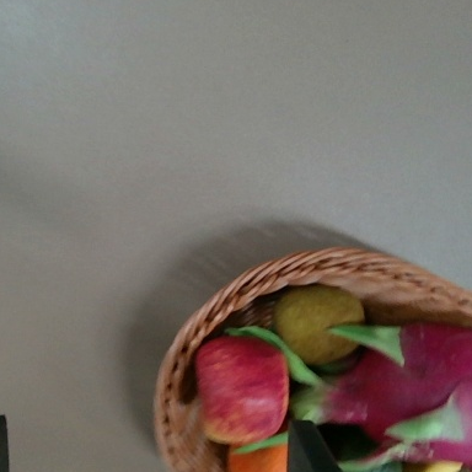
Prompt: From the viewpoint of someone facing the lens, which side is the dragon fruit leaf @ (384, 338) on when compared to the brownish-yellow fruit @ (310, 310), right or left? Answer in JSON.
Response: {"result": "left"}

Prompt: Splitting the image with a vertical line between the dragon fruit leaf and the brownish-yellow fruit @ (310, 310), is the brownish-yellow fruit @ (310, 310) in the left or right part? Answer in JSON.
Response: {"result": "left"}

